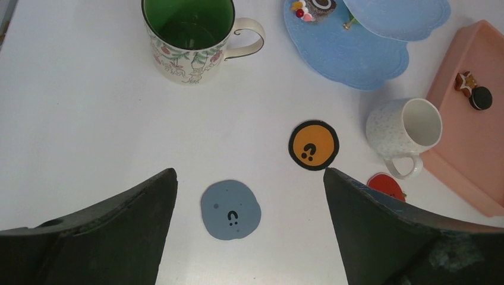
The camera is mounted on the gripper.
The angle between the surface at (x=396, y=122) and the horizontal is 81°.
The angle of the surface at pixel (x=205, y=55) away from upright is 1°.
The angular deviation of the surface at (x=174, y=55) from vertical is 0°.
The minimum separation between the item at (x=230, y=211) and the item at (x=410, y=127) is 20.5 cm.
